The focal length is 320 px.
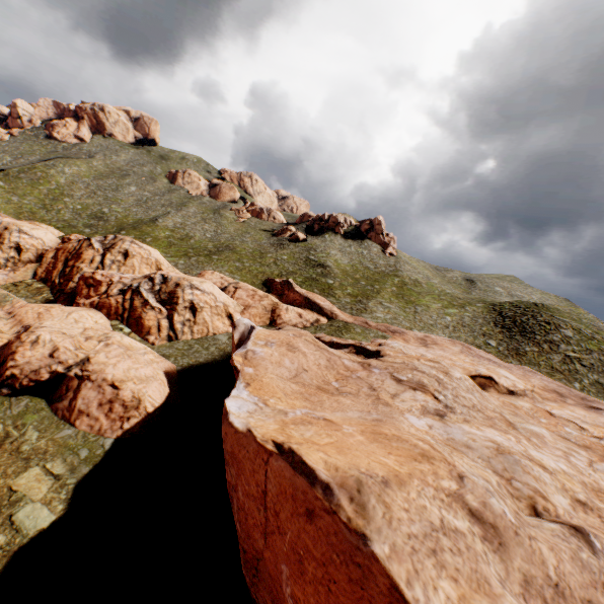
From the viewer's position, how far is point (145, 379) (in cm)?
2600

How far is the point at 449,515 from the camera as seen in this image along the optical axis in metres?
10.8

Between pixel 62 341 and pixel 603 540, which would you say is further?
pixel 62 341

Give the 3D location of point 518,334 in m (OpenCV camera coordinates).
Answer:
(30.31, 4.58, 46.17)

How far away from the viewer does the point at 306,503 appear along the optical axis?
10266 mm

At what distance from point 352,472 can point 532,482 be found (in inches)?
404

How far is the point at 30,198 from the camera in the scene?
6925cm

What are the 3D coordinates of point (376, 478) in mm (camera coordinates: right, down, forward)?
(2414, 5738, 10719)

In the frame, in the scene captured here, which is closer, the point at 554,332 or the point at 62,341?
the point at 62,341

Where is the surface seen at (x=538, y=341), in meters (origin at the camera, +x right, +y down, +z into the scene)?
(31.78, 5.21, 44.34)

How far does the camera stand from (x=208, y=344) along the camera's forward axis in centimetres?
3604

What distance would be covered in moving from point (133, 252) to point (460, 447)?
1815 inches

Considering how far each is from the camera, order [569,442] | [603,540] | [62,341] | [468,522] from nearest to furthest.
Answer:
[468,522] < [603,540] < [569,442] < [62,341]

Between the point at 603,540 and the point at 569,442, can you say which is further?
the point at 569,442

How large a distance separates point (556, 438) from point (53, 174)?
104577mm

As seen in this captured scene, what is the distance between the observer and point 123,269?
1762 inches

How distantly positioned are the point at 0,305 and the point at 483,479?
153 ft

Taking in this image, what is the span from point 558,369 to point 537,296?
159ft

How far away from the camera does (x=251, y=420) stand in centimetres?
1473

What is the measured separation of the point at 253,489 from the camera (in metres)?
12.3

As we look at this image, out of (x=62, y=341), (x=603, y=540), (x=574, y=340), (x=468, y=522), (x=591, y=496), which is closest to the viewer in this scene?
(x=468, y=522)

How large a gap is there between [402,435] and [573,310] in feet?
181

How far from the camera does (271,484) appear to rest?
11.6 meters
